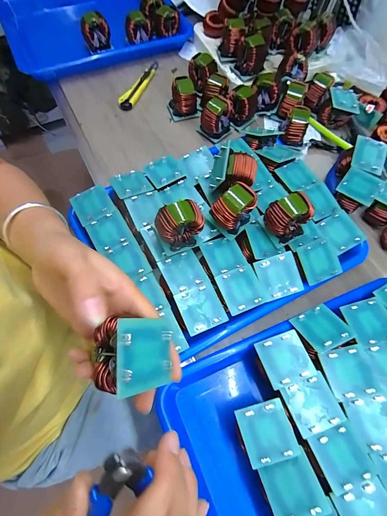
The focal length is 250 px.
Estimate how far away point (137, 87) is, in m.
0.452
